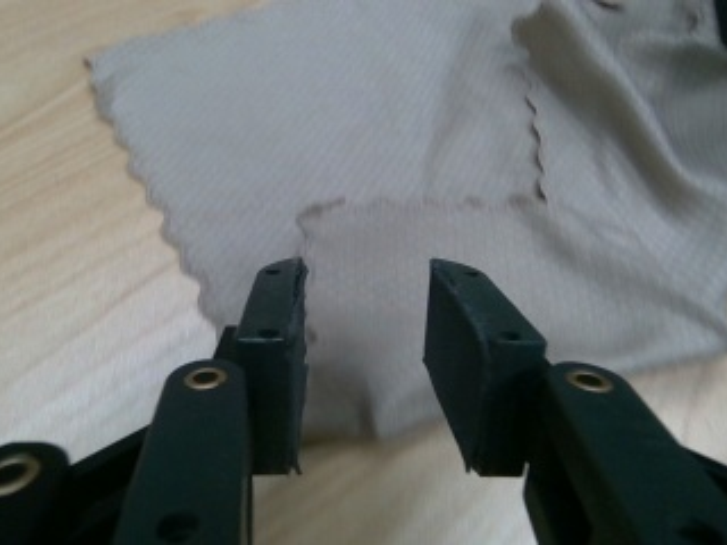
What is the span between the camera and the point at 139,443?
0.066 metres

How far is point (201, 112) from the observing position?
17.0 centimetres

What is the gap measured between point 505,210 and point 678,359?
0.065 metres

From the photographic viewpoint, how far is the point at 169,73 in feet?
0.580

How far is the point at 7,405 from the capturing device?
12.0cm

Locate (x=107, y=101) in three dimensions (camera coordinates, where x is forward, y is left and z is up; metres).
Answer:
(0.168, 0.092, 0.062)

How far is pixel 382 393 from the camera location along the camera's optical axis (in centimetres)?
13.5

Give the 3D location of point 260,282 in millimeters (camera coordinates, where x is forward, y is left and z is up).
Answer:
(92, 20, -2)

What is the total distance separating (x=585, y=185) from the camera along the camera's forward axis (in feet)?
0.569

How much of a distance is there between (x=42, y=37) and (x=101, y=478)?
7.41 inches

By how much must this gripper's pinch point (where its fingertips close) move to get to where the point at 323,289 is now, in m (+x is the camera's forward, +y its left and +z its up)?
(0.032, 0.011, 0.003)

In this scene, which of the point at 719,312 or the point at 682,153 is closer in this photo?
the point at 719,312

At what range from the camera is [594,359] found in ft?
0.479

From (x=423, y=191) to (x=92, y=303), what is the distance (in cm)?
10.8

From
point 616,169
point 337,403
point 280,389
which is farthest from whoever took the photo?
point 616,169

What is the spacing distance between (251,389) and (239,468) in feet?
0.075

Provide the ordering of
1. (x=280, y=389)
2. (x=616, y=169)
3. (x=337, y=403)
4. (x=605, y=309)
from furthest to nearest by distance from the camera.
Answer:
(x=616, y=169), (x=605, y=309), (x=337, y=403), (x=280, y=389)

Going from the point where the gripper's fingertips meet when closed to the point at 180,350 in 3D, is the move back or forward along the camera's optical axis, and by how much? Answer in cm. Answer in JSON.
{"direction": "forward", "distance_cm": 1.9}

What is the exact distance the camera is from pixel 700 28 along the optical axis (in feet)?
0.677

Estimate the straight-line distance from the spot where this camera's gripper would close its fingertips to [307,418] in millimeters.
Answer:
37

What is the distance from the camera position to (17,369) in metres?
0.125

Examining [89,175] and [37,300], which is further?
[89,175]

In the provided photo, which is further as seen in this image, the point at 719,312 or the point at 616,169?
the point at 616,169

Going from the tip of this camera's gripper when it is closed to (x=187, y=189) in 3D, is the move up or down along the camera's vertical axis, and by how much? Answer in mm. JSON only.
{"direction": "up", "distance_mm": 35}

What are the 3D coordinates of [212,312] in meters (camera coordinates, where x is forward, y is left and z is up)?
(0.139, 0.044, -0.011)

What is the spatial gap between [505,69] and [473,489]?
15.2 centimetres
